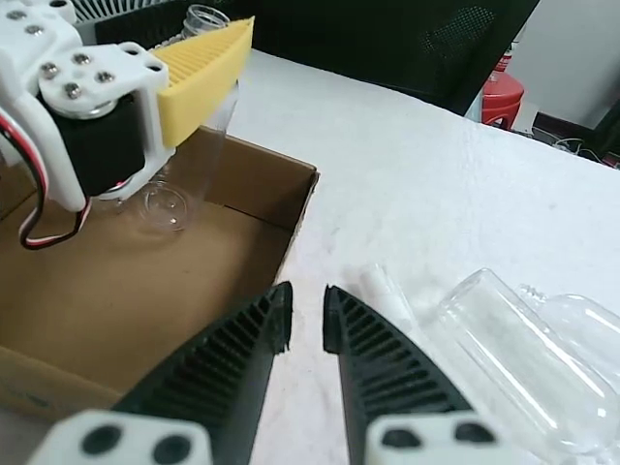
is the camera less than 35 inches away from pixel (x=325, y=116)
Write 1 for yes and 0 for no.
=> 1
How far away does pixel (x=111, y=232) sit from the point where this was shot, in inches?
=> Somewhere near 9.8 inches.
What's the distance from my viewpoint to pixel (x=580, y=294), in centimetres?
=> 30.8 centimetres, roughly.
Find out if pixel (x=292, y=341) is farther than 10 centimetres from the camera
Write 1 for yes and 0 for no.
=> 1
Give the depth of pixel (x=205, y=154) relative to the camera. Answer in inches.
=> Its depth is about 9.9 inches.
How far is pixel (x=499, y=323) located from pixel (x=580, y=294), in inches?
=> The distance is about 3.3 inches.
